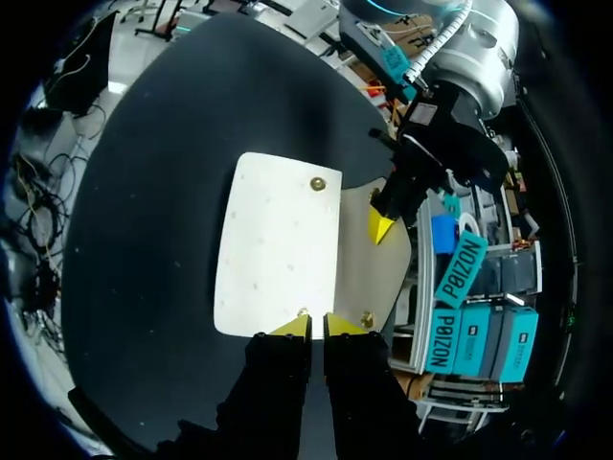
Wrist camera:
Which of these is closer to the viewer: the surface at (229, 283) or the surface at (364, 68)?
=> the surface at (229, 283)
Please tell me whether the surface at (388, 86) or the surface at (258, 324) is farther from the camera.
=> the surface at (388, 86)
Need depth of the surface at (288, 269) from the camera. Round it. Write numbers in words.
=> twenty-one centimetres
does the surface at (151, 187) sit further than 40 centimetres away from the lens
Write 1 for yes and 0 for no.
=> 0
